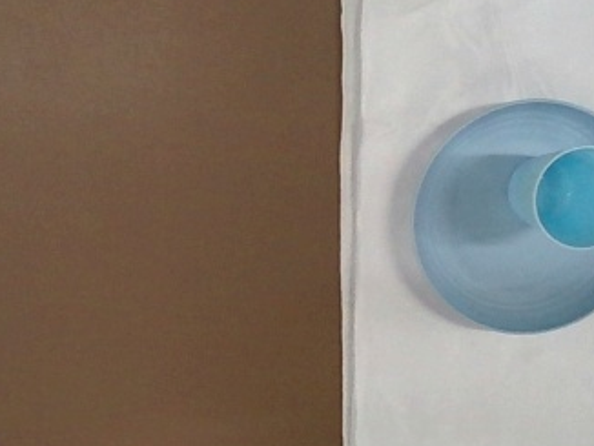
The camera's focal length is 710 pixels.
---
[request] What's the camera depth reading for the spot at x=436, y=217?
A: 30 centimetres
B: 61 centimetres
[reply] B
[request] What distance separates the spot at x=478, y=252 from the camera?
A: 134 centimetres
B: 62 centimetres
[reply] B
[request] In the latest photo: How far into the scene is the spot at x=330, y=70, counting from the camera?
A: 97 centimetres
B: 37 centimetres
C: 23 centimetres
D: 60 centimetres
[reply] D
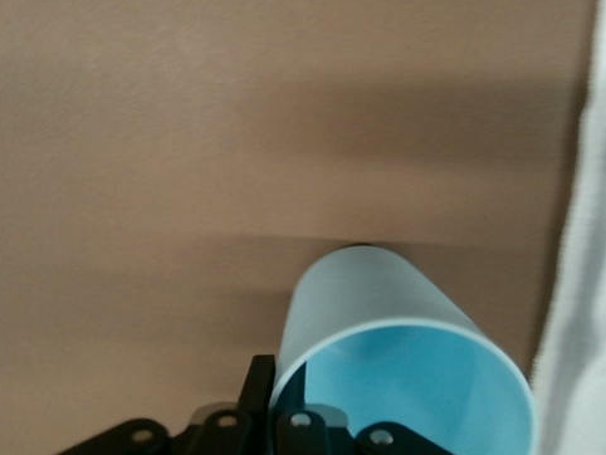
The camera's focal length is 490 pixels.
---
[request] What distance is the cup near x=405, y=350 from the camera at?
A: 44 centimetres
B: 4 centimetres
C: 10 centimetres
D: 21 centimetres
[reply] D
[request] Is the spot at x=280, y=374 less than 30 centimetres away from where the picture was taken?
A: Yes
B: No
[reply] A
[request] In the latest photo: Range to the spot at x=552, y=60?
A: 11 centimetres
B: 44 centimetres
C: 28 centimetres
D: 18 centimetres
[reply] D
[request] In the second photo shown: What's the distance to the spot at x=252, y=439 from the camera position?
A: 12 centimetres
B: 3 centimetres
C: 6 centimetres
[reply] A
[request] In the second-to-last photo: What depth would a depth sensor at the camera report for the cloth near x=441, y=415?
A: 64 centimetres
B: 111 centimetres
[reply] A
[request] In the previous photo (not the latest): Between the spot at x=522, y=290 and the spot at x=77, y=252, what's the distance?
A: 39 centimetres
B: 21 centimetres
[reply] A
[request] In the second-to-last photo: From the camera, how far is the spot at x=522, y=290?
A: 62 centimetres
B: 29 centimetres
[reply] A
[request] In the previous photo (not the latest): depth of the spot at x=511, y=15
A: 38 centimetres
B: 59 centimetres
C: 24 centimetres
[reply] B
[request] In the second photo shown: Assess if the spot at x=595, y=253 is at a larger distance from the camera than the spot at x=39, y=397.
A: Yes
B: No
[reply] B
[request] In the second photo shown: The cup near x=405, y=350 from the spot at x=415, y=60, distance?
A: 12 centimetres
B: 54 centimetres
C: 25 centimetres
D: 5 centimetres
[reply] A
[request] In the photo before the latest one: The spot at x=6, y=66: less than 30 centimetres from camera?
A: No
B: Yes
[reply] A
